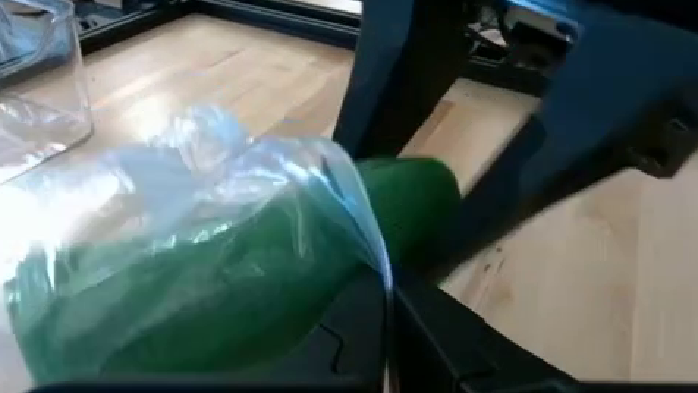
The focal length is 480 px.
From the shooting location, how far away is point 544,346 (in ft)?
0.90

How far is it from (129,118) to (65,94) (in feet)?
0.19

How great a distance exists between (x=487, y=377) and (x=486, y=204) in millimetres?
62

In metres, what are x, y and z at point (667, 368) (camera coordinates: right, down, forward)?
(0.179, 0.097, 0.268)

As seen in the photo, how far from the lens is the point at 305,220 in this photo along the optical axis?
115 mm

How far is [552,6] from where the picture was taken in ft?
0.39

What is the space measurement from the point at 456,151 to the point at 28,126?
39.2cm

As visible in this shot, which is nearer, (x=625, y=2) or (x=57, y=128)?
(x=625, y=2)

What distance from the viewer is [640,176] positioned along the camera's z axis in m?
0.42

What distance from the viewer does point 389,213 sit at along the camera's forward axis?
0.12 metres

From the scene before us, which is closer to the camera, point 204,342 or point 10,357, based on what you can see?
point 204,342

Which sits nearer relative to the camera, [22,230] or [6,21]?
[22,230]

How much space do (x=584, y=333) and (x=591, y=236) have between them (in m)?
0.09

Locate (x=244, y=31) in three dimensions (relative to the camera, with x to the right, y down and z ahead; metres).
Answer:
(-0.141, -0.221, 0.636)

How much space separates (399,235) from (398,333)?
34 mm

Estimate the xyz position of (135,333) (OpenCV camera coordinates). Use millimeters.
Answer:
(-49, 31, 107)

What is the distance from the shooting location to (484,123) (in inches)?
18.81

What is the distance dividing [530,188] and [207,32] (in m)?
0.61

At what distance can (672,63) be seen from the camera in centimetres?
9.8

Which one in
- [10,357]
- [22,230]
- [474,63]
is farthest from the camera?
[474,63]

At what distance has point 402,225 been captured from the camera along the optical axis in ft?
0.38

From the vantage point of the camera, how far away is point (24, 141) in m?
0.40

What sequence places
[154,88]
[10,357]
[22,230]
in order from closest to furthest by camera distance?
[10,357] → [22,230] → [154,88]
